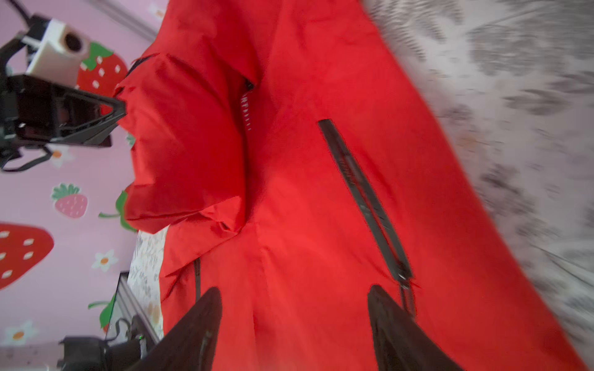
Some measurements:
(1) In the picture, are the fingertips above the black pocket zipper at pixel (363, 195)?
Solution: No.
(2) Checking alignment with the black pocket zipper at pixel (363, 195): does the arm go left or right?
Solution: It's right for the black pocket zipper at pixel (363, 195).
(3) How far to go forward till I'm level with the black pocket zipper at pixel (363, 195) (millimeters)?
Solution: Something like 106 millimeters.
